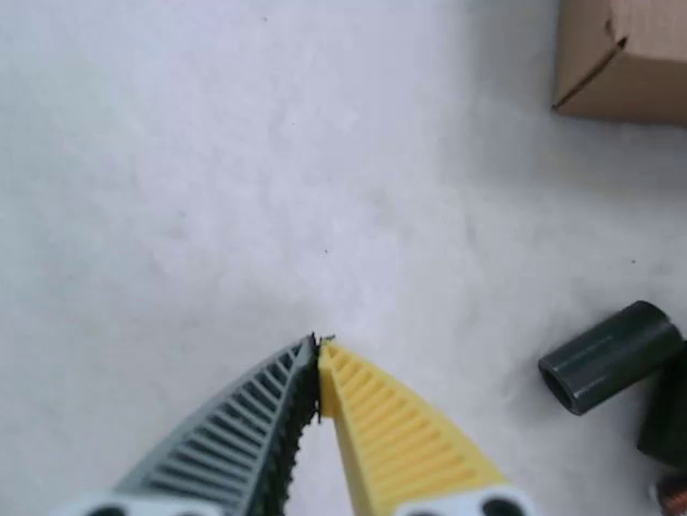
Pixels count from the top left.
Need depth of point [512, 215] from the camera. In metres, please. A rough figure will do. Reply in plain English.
The estimated depth of point [512, 215] from the camera is 0.15 m.
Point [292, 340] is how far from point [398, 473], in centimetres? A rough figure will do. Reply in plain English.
Point [398, 473] and point [292, 340] are 7 cm apart.
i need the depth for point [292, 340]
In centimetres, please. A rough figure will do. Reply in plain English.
The depth of point [292, 340] is 15 cm.
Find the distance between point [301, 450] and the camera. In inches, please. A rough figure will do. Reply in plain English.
Looking through the camera, point [301, 450] is about 6 in away.
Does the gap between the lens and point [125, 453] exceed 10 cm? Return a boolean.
true
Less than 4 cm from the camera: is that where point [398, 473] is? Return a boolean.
false
